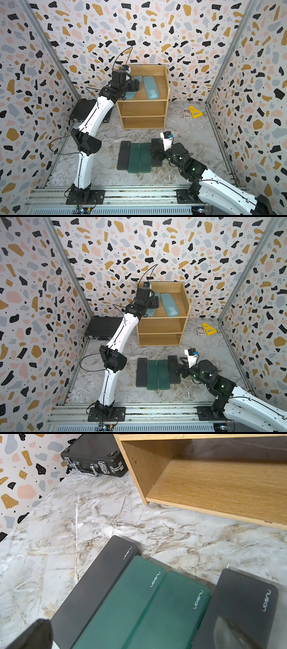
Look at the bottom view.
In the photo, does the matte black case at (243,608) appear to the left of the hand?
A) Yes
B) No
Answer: B)
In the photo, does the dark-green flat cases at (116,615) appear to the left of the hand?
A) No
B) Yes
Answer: B)
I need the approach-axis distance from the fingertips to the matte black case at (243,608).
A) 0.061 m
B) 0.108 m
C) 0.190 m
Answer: B)
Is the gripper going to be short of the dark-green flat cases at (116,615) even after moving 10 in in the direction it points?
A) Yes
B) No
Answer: B)
